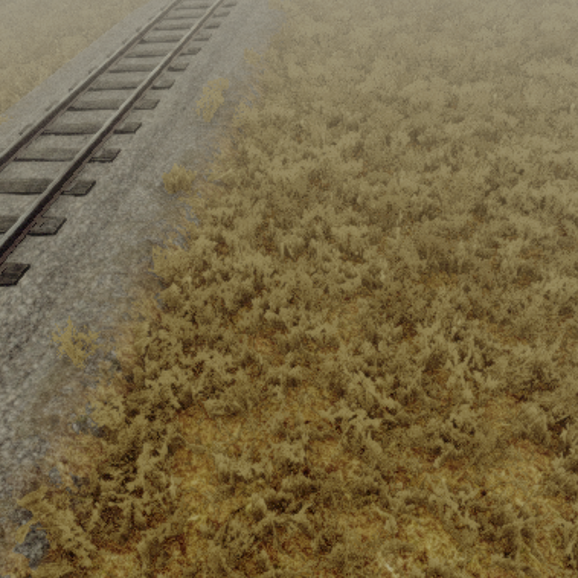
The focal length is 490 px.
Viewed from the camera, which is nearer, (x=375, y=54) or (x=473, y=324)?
(x=473, y=324)

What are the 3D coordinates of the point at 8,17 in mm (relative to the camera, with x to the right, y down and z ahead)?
(-10788, -10397, 18582)

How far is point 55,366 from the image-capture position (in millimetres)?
5512

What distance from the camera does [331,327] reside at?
19.5 feet

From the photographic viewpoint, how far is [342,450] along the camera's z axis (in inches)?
197

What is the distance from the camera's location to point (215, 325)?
20.2 ft

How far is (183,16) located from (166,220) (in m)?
10.5

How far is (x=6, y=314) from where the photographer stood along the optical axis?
5.98 metres

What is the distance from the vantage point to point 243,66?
479 inches

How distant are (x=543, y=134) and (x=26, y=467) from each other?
9.42m

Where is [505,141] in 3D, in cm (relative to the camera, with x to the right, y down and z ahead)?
(364, -249, 839)

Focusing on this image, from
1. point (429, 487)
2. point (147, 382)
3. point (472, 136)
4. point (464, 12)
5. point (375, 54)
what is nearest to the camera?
point (429, 487)

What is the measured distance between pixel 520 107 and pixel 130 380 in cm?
879

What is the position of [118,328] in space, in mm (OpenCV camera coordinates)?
(-2128, 497, 5995)

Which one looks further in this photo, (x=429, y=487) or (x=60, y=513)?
(x=429, y=487)

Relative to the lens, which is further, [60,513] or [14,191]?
[14,191]

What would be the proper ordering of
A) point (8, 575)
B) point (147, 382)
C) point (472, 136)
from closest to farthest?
1. point (8, 575)
2. point (147, 382)
3. point (472, 136)

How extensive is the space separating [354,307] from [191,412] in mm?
2558

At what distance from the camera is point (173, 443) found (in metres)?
5.10

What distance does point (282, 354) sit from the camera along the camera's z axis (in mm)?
6035

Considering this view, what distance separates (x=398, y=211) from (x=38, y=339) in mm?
5236

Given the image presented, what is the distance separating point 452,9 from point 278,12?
5.29 meters

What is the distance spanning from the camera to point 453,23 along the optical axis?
1289cm
